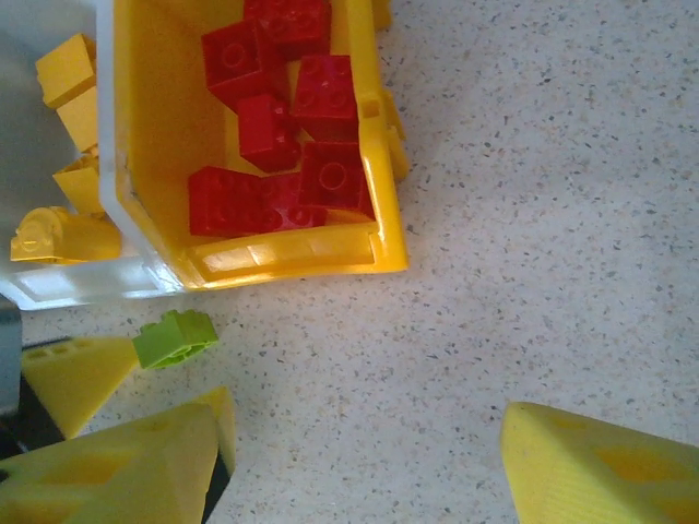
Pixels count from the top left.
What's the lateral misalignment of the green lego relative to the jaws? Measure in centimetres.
Left 9.6 cm.
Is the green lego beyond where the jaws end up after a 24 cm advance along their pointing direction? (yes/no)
No.
